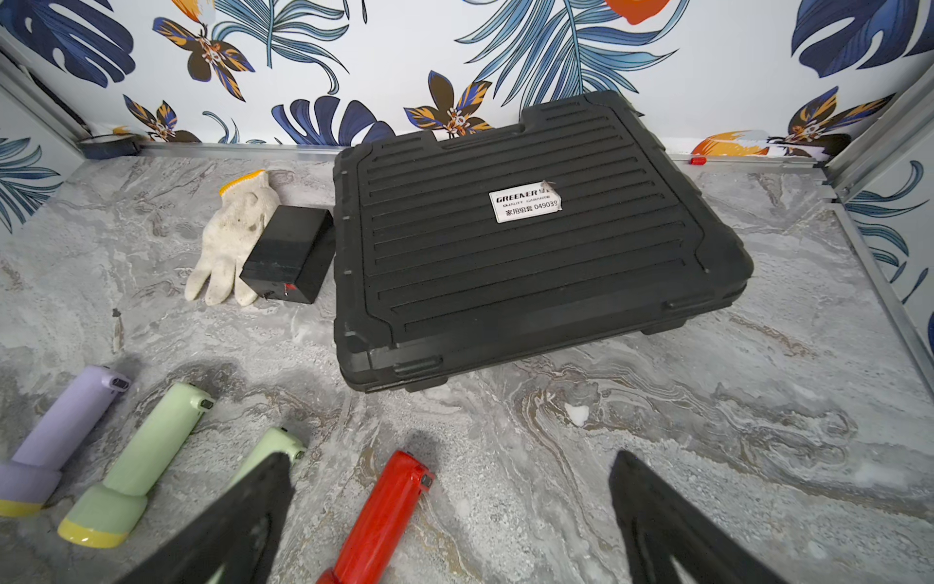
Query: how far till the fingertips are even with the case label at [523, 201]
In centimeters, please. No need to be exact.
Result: 27 centimeters
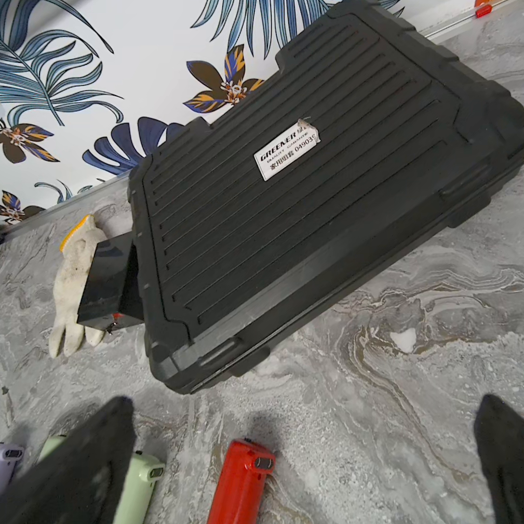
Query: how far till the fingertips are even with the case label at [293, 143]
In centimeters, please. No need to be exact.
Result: 27 centimeters
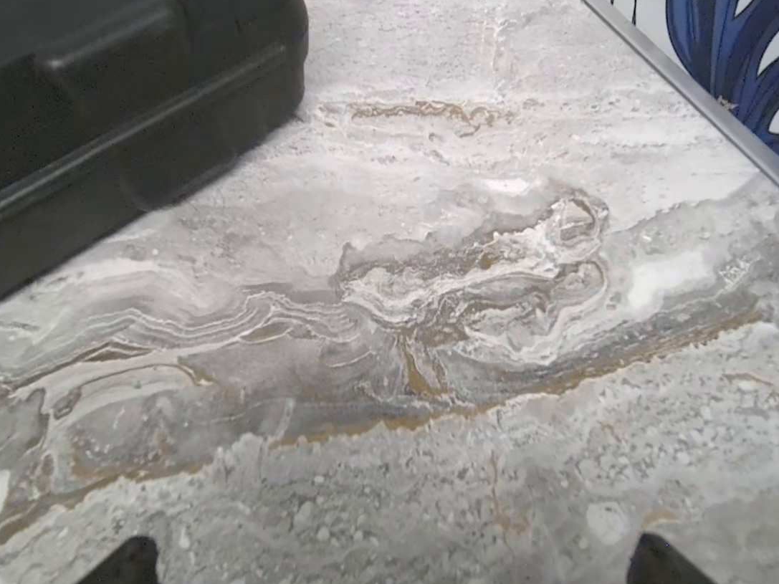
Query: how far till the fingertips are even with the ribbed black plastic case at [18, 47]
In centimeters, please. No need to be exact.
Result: 8 centimeters
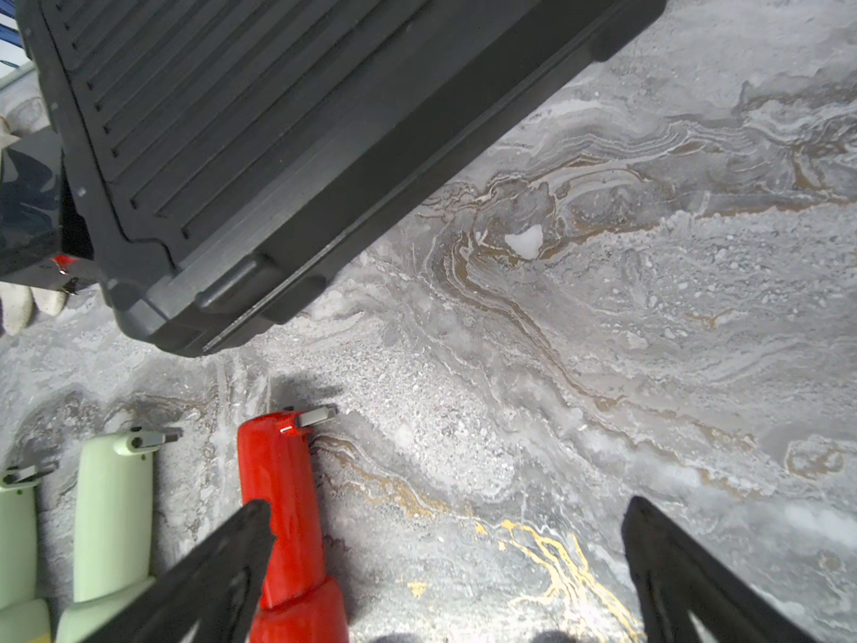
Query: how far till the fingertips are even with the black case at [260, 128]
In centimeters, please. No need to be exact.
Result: 12 centimeters
